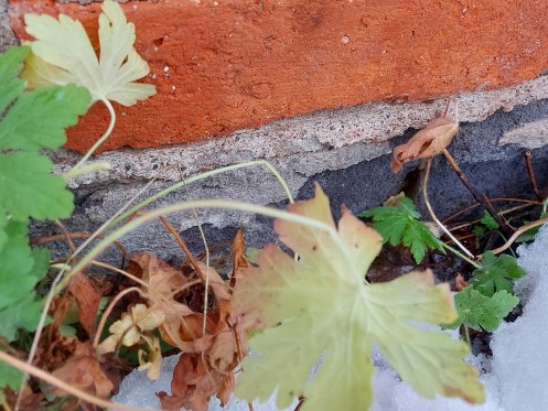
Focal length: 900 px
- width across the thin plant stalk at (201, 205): 3 millimeters
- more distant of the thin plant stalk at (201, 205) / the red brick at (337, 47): the red brick
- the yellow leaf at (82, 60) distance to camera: 312 millimeters
